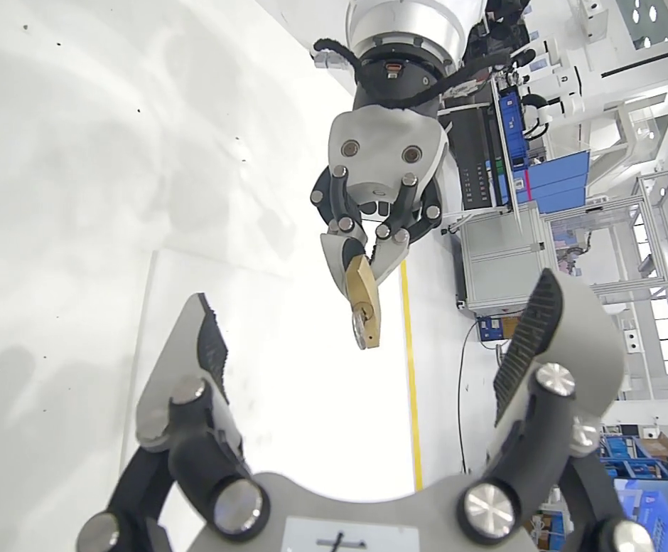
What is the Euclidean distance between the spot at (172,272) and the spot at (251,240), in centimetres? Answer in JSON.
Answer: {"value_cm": 9.1}
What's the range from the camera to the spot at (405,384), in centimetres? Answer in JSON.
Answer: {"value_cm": 54.9}
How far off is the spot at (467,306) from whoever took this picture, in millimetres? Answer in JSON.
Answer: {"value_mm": 3278}
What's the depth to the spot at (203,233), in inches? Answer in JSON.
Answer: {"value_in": 12.0}
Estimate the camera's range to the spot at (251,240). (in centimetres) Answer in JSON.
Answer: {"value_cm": 34.5}
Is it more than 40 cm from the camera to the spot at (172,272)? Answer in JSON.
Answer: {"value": false}
